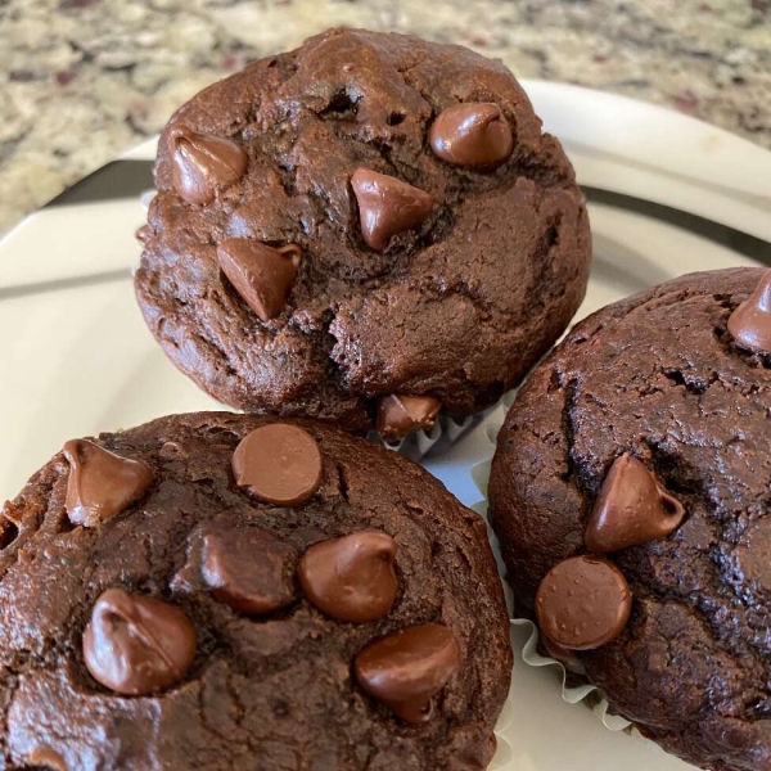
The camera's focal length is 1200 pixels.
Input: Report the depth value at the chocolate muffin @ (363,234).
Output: 17.7 cm
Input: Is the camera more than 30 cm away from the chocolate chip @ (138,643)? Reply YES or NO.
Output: NO
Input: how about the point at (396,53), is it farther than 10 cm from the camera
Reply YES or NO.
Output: YES
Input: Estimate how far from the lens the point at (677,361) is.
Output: 16.9 cm
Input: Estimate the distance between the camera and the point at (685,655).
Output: 16.1 cm
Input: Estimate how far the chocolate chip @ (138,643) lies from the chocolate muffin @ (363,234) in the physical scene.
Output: 6.9 cm
